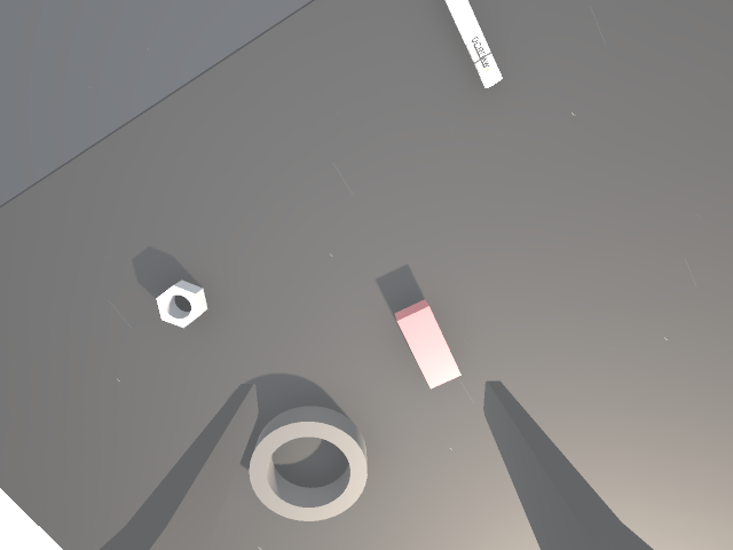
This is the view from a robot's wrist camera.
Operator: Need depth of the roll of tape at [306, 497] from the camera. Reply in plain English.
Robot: Relative to the camera, the roll of tape at [306, 497] sits at a depth of 37.5 centimeters.
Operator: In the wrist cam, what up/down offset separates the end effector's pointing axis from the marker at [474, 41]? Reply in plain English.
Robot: For the arm to point straight at the marker at [474, 41], its up/down shift in the gripper's own frame is 15.6 centimeters up.
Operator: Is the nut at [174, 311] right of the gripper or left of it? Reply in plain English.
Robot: Relative to my fingers, the nut at [174, 311] is on my left.
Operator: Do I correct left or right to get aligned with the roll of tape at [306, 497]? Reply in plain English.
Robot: Relative to my fingers, the roll of tape at [306, 497] is on my left.
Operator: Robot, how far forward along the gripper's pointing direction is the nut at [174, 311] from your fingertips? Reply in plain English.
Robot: The nut at [174, 311] lies ahead of the gripper tips, along the gripper axis, by 20.2 centimeters.
